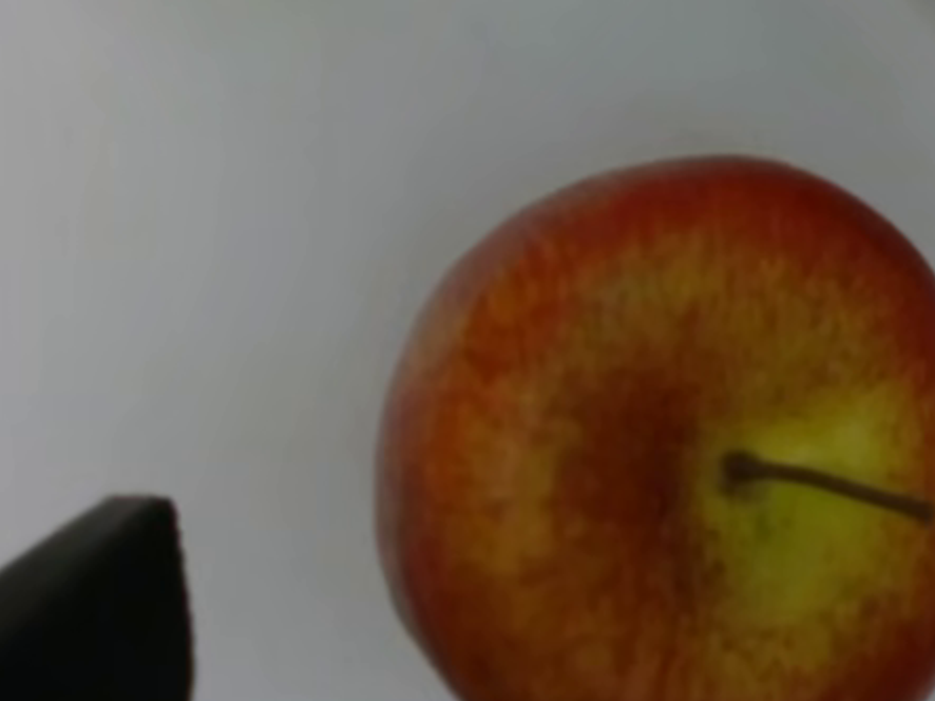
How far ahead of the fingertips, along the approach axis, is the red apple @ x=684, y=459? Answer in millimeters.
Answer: 22
